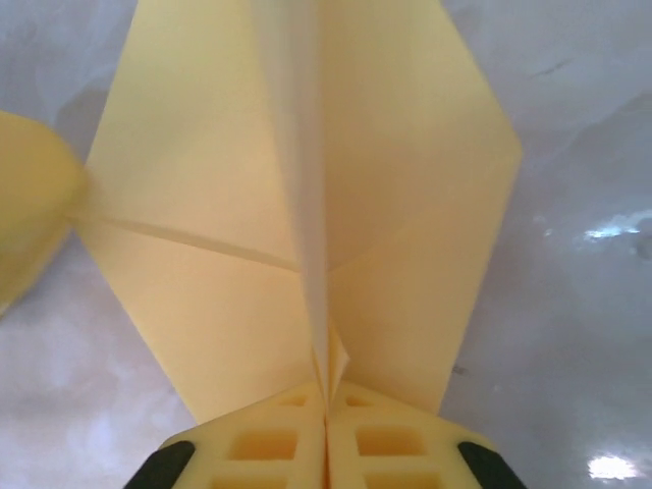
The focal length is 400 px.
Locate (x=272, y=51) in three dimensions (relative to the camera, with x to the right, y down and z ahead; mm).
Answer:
(-14, -52, 104)

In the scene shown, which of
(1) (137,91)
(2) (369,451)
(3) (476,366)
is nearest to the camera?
(2) (369,451)

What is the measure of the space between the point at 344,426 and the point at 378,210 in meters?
0.050

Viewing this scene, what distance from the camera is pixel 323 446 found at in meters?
0.064

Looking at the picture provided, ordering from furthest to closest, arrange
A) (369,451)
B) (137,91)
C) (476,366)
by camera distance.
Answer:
(137,91)
(476,366)
(369,451)

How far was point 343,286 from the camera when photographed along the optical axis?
0.100m

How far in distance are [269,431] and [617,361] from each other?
7.3 cm

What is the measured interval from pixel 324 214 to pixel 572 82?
6.2cm

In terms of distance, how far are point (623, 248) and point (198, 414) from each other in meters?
0.114

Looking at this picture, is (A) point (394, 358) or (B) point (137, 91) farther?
(B) point (137, 91)

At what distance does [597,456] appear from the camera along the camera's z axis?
0.085 m

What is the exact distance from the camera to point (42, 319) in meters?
0.135

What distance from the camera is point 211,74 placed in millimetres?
110

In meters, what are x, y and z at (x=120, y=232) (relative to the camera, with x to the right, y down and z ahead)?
(-0.063, -0.005, 0.122)

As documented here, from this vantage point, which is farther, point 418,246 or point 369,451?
point 418,246

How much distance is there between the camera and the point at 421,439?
6.5 cm

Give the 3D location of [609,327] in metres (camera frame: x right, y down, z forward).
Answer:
(0.060, 0.017, 0.083)

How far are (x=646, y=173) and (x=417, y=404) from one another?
7.0 centimetres

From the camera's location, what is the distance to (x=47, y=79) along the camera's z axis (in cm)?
13.1

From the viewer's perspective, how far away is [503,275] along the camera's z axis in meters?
0.089

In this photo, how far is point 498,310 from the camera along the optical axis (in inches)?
3.54

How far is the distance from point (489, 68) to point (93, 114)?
0.381 feet
